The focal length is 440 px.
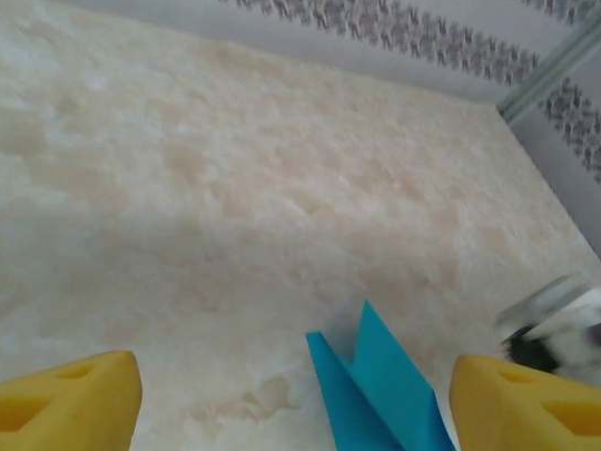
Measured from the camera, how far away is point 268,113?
501mm

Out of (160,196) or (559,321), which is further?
(160,196)

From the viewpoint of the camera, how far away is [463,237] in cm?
53.8

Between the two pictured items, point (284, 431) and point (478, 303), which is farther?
point (478, 303)

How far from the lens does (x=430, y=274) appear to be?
471 mm

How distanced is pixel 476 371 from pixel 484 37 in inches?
29.58

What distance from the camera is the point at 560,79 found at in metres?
0.792

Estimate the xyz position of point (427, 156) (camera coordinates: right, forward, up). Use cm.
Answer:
(17.6, 60.8, 9.6)

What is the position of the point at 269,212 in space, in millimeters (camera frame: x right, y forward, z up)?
(-29, 417, 13)

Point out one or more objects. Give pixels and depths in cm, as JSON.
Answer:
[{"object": "plane", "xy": [383, 401], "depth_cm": 34.5}]

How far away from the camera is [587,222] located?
0.741 m

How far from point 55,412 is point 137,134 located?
0.365 meters

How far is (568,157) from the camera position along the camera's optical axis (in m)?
0.781

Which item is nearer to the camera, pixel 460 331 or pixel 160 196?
pixel 160 196

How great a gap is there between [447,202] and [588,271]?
25.0 centimetres

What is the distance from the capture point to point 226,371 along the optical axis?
0.313 meters

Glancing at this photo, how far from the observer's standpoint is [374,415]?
0.343 metres

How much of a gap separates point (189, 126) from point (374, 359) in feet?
0.914
